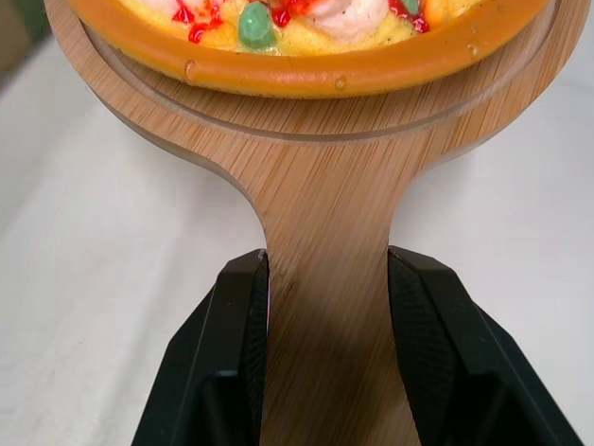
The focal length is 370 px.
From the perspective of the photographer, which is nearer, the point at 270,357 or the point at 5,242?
the point at 270,357

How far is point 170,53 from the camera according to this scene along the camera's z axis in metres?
0.093

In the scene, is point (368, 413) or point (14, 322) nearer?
point (368, 413)

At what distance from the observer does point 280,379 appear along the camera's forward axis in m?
0.085

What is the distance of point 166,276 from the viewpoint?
0.512ft

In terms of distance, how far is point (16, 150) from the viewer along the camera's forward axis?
171mm

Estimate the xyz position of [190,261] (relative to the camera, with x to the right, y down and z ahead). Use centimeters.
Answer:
(-4.6, 1.7, 16.0)

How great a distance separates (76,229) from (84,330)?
4.4 centimetres

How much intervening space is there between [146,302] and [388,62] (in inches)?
4.98

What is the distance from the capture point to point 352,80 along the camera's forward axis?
0.287 ft

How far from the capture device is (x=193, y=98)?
0.348 feet

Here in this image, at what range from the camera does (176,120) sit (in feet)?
0.351

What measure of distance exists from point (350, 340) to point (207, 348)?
3.8cm

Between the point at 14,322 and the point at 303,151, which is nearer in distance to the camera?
the point at 303,151

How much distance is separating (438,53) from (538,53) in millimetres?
46

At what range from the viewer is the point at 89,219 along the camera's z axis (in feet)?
0.533

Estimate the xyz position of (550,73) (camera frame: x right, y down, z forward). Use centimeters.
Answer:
(7.7, -4.6, 11.1)

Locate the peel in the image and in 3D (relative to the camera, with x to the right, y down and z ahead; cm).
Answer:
(325, 185), at (0.8, -1.0, 9.9)
